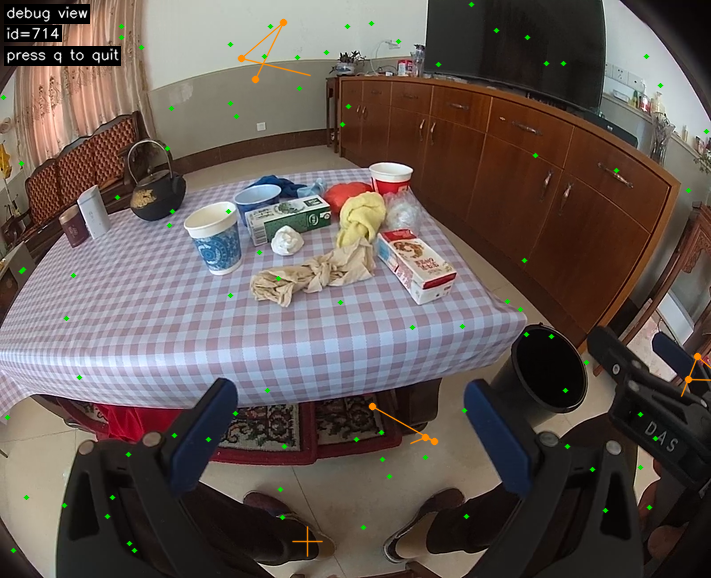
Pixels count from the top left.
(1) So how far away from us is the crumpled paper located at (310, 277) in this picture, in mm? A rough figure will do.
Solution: 308
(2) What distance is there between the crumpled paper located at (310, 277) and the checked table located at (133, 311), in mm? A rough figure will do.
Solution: 267
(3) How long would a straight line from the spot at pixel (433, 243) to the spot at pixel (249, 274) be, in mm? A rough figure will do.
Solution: 275
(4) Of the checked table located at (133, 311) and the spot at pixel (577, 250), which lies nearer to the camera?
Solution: checked table located at (133, 311)
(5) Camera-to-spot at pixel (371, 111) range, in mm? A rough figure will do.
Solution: 1522
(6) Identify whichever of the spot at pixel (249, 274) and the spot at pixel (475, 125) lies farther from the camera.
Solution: spot at pixel (475, 125)
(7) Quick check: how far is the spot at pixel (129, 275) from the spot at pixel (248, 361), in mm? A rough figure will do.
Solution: 305
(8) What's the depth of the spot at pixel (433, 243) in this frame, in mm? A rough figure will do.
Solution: 398
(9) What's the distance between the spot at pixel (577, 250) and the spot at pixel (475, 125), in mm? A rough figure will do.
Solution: 658
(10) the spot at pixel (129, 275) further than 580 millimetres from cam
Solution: No.
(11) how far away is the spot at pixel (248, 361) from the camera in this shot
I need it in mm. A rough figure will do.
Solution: 269
